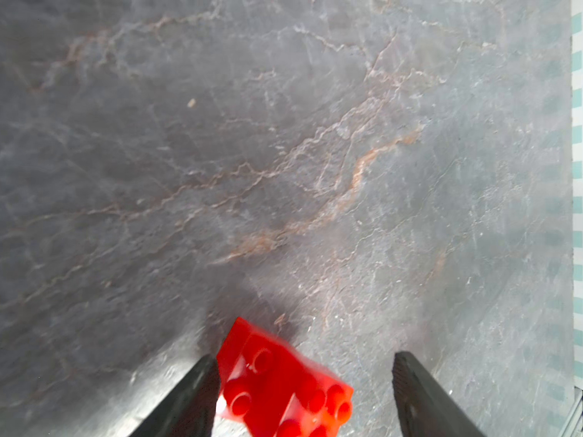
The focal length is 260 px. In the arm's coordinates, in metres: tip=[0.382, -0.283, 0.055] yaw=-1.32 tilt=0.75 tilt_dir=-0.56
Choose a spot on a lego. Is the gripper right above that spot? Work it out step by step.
Lego: at (282, 394)
Going straight down, the gripper lands at: (296, 364)
Gap right in the picture ≈ -0.006 m
Gap up in the picture ≈ -0.010 m
Picture right, in the arm's axes = (cos(yaw), sin(yaw)) = (cos(-1.32), sin(-1.32)) = (0.248, -0.969)
Picture up, in the arm's axes = (-sin(yaw), cos(yaw)) = (0.969, 0.248)
Move = gap right × picture right + gap up × picture up = -0.006 × (0.248, -0.969) + (-0.010) × (0.969, 0.248) = (-0.011, 0.003) m
Goal = tip + move = (0.382, -0.283) + (-0.011, 0.003) = (0.371, -0.280) m
Distance to move = √((-0.011)² + 0.003²) = 0.011 m
Lined up (within 0.02 m)? 0.011 < 0.02, so yes
